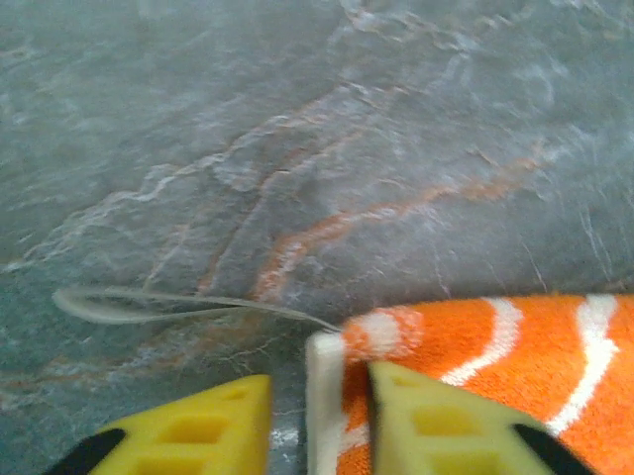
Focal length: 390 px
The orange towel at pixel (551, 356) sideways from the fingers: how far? right 63 mm
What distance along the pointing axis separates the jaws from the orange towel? 11 mm
